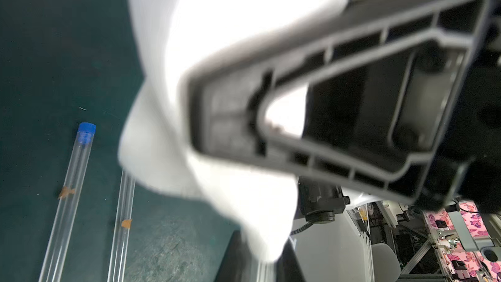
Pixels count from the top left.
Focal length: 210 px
Q1. how far till the fingertips are even with the blue cap near (87, 128)
[a] 3.0 inches
[b] 1.6 inches
[c] 0.8 inches
[d] 5.6 inches
A1. d

Q2. Which way is the blue cap near (87, 128), left or right of the gripper jaws?
[a] right
[b] left
A2. b

